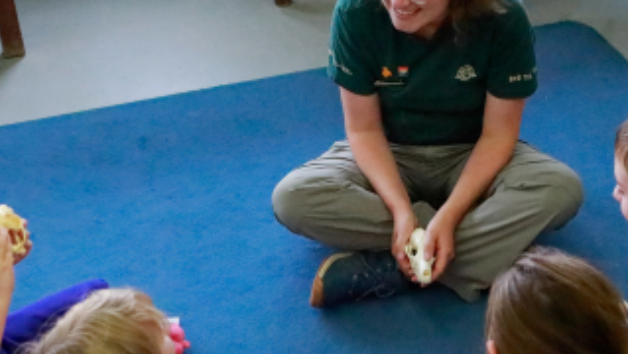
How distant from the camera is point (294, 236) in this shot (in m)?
2.44

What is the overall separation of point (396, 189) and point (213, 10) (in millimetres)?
1425

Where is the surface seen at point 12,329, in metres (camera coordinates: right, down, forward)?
(-0.57, 0.29, 1.99)

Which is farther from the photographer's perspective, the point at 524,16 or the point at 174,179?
the point at 174,179

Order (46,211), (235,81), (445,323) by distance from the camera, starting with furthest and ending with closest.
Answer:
(235,81) > (46,211) > (445,323)

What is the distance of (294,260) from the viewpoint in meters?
2.36

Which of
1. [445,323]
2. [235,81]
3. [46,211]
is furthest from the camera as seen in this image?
[235,81]

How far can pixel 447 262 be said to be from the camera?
216 centimetres

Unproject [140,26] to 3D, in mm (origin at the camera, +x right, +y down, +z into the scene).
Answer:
(-550, -478, 3363)

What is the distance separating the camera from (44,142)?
283cm

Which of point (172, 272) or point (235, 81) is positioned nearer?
point (172, 272)

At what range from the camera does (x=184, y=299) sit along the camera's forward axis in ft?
7.41

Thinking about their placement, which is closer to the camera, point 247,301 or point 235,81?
point 247,301

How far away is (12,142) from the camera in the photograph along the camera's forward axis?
2.84 m

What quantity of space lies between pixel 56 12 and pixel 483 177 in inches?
72.3

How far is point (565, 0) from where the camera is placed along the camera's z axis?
3273 mm

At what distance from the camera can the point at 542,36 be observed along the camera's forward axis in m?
3.08

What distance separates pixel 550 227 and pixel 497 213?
0.13 meters

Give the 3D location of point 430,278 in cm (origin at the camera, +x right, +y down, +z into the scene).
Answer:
(23, 20, 208)

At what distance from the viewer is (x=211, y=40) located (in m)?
3.26

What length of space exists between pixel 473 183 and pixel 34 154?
1.23 metres

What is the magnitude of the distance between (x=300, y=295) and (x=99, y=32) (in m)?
1.46

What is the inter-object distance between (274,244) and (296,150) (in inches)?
14.8
